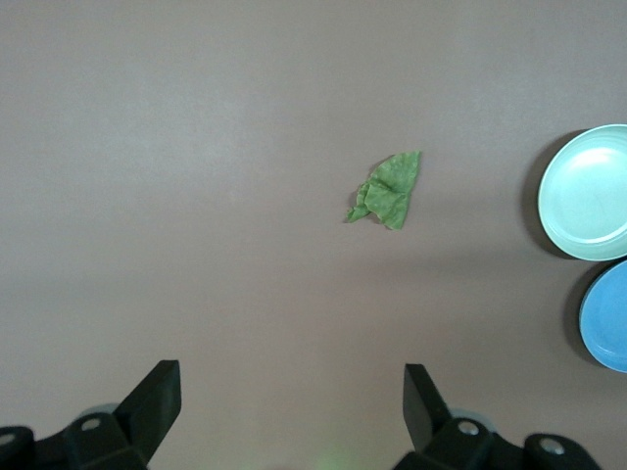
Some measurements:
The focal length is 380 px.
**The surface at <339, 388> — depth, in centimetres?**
Approximately 63.5 centimetres.

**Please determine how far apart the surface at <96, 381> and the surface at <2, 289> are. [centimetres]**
Approximately 20.9 centimetres.

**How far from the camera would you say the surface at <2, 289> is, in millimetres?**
Approximately 602 millimetres.

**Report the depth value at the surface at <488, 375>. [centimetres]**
Approximately 63.0 centimetres.

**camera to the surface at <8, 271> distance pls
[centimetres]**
Approximately 59.6 centimetres.

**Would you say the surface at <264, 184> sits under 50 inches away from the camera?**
Yes.

